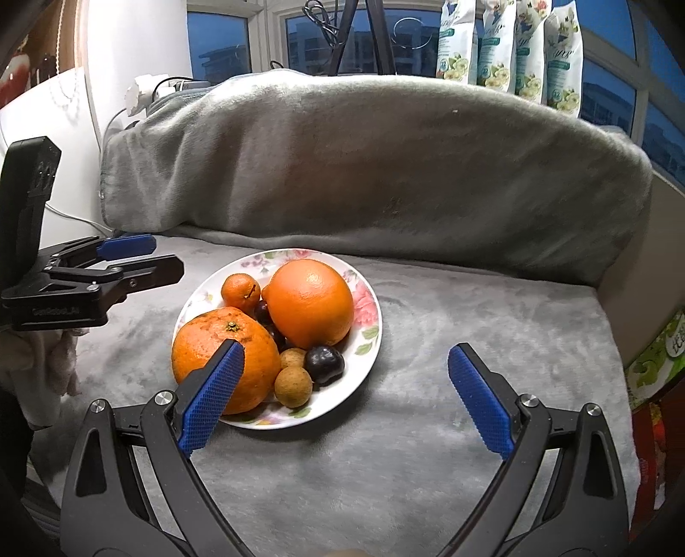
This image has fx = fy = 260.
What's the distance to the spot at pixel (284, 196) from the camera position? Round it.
roughly 27 centimetres
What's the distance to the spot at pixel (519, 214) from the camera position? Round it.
roughly 22 centimetres
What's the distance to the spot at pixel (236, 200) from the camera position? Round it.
roughly 30 centimetres
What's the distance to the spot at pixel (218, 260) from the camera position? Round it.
roughly 31 centimetres
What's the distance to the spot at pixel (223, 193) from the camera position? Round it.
roughly 30 centimetres
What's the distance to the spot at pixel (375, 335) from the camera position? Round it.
roughly 19 centimetres
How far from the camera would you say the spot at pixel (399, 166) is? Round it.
roughly 23 centimetres
